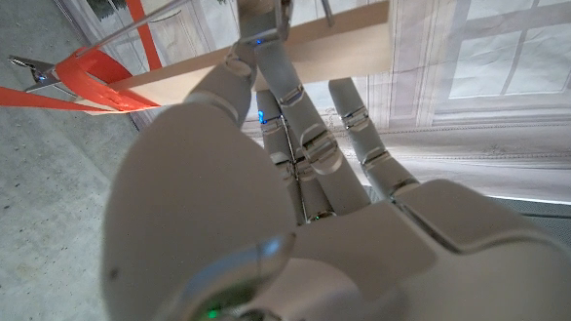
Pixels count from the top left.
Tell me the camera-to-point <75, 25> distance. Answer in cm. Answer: 66.4
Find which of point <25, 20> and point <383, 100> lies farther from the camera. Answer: point <25, 20>
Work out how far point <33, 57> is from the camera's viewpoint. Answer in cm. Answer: 62.7
